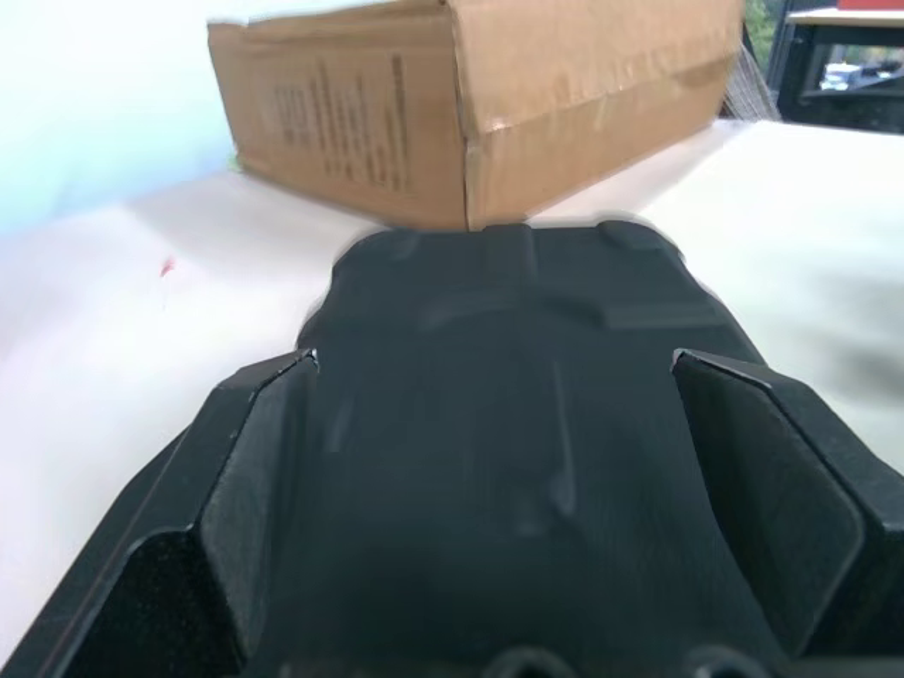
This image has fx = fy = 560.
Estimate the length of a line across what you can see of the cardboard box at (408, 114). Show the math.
True size ~ 45.1 cm
Endpoints: (228, 114), (715, 114)
Size in pixels = 715 - 228 = 487 px
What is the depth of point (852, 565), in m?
0.06
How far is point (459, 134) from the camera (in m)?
0.31
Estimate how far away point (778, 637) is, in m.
0.07
